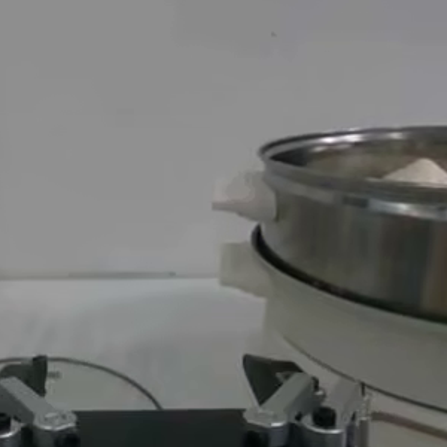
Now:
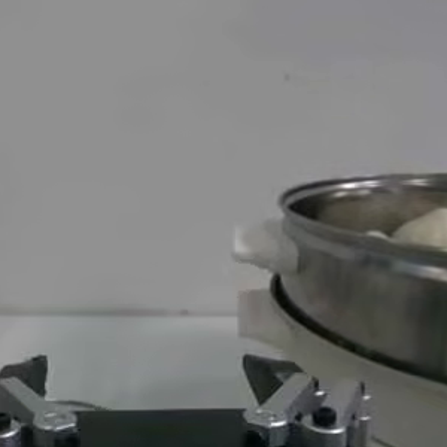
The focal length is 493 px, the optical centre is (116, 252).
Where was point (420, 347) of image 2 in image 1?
[396, 285]
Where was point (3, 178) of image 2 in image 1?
out of view
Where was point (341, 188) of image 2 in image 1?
[322, 142]
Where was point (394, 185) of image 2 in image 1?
[373, 139]
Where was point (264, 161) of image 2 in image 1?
[251, 121]
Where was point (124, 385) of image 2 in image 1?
[112, 342]
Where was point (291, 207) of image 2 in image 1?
[271, 158]
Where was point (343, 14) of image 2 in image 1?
out of view
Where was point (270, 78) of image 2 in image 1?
[257, 35]
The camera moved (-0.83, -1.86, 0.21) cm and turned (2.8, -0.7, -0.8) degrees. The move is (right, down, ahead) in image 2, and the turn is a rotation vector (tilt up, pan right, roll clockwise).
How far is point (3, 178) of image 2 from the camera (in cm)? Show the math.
In image 1: out of view, so can't triangulate
Depth by eye: about 69.9 cm
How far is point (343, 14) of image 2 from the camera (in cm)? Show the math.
In image 1: out of view, so can't triangulate
Depth by eye: about 58.4 cm
